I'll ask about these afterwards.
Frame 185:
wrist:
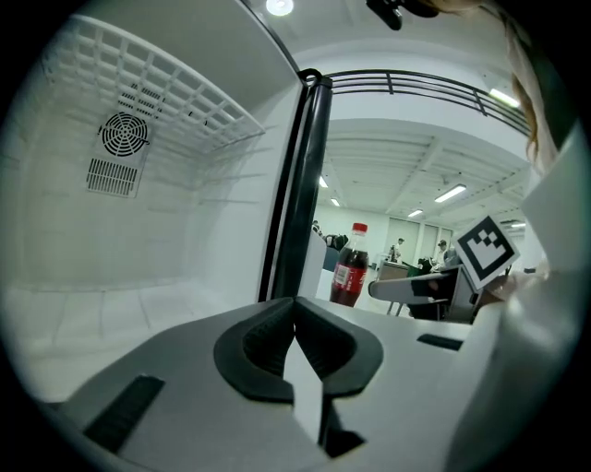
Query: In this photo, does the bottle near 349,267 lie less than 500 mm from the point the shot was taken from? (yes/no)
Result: Yes
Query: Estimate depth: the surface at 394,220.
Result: 4746 mm, roughly.
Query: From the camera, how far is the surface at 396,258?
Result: The camera is 3967 mm from the surface at 396,258.
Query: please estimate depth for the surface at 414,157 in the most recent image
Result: Estimated at 1911 mm.
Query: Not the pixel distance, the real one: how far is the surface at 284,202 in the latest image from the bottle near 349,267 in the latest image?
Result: I get 164 mm.
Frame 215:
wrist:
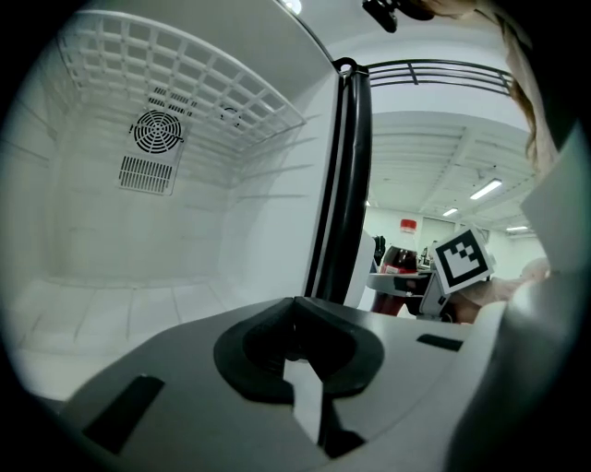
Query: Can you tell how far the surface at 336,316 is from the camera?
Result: The camera is 73 mm from the surface at 336,316.
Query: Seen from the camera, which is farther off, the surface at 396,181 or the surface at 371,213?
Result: It's the surface at 371,213.
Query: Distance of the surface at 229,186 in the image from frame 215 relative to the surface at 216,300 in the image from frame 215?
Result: I get 222 mm.
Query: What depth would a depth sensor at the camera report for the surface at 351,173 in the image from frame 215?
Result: 151 mm or so.
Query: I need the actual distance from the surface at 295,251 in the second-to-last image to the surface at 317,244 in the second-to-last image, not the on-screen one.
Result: My estimate is 59 mm.
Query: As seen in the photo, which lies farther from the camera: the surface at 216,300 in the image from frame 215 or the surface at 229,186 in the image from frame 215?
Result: The surface at 229,186 in the image from frame 215, by depth.
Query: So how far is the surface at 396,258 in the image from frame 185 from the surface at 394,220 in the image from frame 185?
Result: That's roughly 1658 mm.
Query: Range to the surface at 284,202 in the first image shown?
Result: Approximately 179 mm.
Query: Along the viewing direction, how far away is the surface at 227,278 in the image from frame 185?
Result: Depth: 197 mm.
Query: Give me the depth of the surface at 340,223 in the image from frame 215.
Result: Roughly 156 mm.
